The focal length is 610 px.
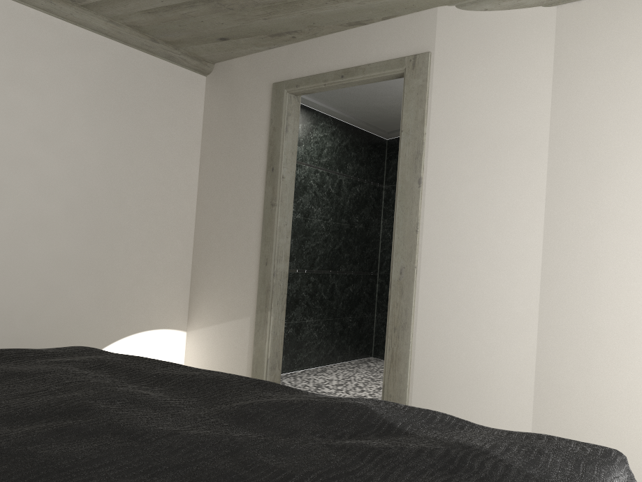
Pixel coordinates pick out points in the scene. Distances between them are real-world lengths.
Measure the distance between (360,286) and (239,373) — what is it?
2918 mm

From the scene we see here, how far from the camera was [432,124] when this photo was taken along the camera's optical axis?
3642mm

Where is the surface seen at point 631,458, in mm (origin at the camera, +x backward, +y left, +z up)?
(-2768, -1497, -1059)

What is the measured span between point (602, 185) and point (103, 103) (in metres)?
3.52

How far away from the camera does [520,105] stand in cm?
332

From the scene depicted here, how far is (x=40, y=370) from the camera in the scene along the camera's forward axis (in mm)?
2102

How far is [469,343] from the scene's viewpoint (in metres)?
3.41

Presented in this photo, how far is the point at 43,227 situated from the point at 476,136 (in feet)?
9.58

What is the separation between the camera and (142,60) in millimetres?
4947

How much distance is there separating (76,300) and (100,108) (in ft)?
4.52

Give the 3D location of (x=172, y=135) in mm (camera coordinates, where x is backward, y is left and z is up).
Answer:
(-5191, 1179, 851)

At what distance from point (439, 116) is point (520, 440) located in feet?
8.17

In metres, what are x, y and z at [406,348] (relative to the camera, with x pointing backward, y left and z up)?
(-3.64, -0.52, -0.65)

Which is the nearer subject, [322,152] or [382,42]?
[382,42]

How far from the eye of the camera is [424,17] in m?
3.74

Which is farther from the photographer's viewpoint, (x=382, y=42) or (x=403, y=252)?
(x=382, y=42)

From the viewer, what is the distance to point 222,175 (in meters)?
5.18

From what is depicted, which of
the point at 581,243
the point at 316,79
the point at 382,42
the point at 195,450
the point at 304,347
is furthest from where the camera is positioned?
the point at 304,347

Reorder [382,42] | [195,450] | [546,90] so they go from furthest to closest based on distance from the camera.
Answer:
1. [382,42]
2. [546,90]
3. [195,450]

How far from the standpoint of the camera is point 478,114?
3.47 m

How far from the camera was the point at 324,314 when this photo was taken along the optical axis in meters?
6.93

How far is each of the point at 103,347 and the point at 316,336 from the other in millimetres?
2580

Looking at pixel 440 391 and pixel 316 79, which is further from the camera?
pixel 316 79
